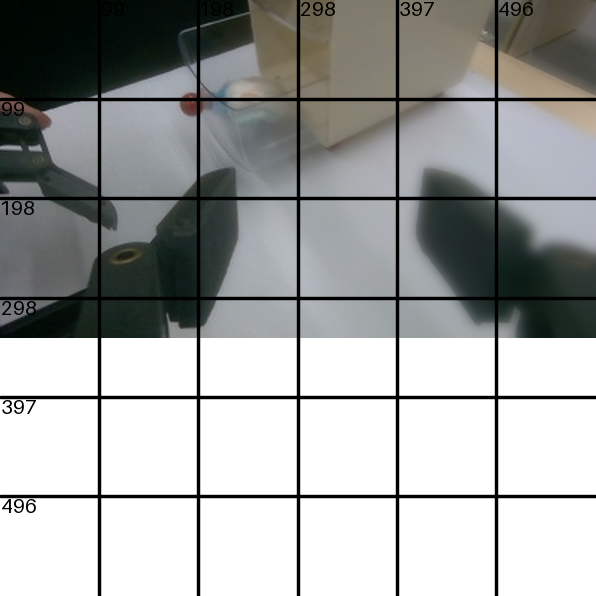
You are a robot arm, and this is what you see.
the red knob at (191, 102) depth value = 0.240 meters
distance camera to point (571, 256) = 0.064 meters
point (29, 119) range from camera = 0.166 meters
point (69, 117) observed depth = 0.330 meters
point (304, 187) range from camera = 0.266 meters
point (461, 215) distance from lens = 0.079 meters
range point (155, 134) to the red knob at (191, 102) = 0.092 meters
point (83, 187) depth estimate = 0.169 meters
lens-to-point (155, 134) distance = 0.311 meters
